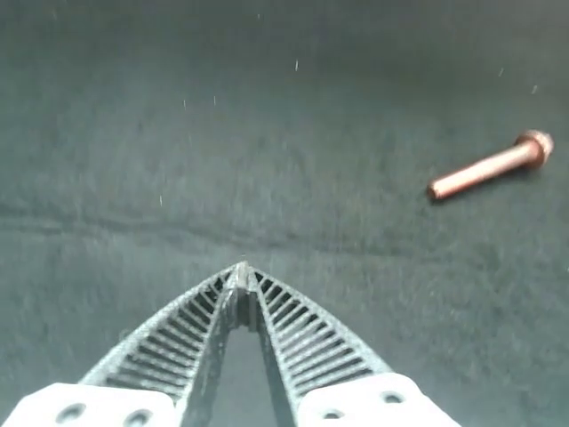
From the camera, the spot at (368, 225) is more distant than the spot at (326, 353) by 0.105 m.
Looking at the spot at (343, 144) and the spot at (161, 240), the camera sits closer to the spot at (161, 240).
The direct distance between the spot at (326, 353) and the bolt @ (488, 165) works out to 0.171 m.
